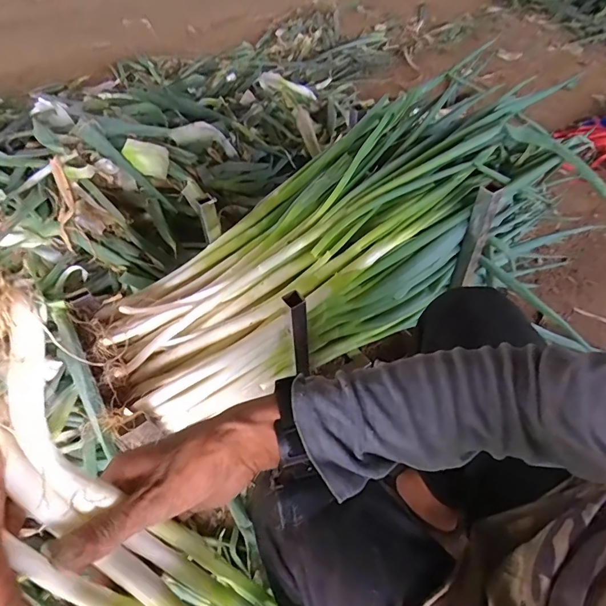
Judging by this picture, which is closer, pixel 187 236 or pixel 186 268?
pixel 186 268

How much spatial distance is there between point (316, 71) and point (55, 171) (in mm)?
1357

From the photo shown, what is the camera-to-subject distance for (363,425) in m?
0.329

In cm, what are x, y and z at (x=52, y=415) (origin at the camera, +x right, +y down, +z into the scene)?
(-48.6, 21.8, 82.0)

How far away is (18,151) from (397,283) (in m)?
0.877

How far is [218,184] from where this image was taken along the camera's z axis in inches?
45.12

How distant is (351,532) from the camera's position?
0.401m

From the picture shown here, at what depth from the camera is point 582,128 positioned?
1.311m

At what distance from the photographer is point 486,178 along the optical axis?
67.0cm

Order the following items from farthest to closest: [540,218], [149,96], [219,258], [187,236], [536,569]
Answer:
[149,96] > [187,236] > [540,218] > [219,258] > [536,569]

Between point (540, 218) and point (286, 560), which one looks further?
point (540, 218)

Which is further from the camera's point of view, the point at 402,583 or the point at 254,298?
the point at 254,298

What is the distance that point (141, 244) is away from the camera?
3.162ft

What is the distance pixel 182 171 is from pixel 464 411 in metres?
0.920

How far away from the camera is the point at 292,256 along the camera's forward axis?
64.9 centimetres

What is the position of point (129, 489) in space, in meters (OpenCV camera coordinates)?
(-0.124, 0.133, 0.302)

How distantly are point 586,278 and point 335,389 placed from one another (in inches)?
39.19

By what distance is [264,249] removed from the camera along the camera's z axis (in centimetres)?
70.0

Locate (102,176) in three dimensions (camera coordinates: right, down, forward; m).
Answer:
(-0.462, -0.293, 0.978)

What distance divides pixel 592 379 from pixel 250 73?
2.015m

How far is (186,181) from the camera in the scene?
40.55 inches

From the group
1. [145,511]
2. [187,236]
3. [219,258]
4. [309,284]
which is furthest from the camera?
[187,236]

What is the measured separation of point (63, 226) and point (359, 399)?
86.8cm
